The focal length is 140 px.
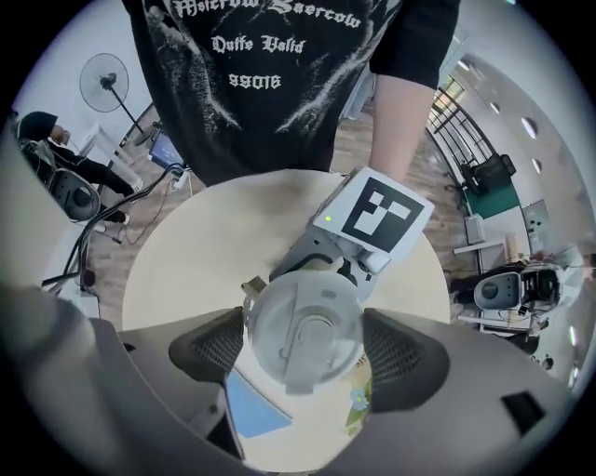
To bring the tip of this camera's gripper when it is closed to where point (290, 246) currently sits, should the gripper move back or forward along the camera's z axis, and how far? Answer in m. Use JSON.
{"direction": "forward", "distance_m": 0.186}

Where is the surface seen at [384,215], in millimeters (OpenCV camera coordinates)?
(66, -20, 102)

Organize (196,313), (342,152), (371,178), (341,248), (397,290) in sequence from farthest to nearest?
1. (342,152)
2. (397,290)
3. (196,313)
4. (341,248)
5. (371,178)

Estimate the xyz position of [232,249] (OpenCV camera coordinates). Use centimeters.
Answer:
(-14.4, 2.1, 27.6)

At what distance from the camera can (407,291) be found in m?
0.307

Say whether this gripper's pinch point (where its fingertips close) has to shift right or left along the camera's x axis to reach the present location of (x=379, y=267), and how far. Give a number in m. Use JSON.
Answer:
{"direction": "right", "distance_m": 0.083}

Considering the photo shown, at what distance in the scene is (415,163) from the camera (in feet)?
5.331

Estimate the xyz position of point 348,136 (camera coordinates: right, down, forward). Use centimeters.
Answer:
(60.9, -133.5, 151.9)

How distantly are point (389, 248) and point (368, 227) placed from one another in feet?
0.101

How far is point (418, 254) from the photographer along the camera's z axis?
1.107ft

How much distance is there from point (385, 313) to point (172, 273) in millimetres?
379

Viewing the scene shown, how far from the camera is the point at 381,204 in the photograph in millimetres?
99

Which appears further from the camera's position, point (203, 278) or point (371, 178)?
point (203, 278)

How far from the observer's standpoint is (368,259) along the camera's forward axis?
126mm

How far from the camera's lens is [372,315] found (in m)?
0.071

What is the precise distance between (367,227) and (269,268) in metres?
0.216

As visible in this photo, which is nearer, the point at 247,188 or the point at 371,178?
the point at 371,178

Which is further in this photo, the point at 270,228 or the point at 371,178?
the point at 270,228

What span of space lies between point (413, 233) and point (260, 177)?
329 millimetres

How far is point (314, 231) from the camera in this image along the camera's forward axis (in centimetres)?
15.5

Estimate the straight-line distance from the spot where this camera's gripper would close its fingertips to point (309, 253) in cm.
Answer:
7.3

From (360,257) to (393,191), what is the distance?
0.069 m

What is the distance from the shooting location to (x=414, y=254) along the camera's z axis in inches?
13.18

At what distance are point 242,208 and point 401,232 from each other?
0.297 metres

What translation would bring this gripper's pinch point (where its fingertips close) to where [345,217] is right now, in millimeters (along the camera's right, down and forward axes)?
(43, -71, 5)

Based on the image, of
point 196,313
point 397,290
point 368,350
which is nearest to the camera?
point 368,350

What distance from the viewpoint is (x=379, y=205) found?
99 millimetres
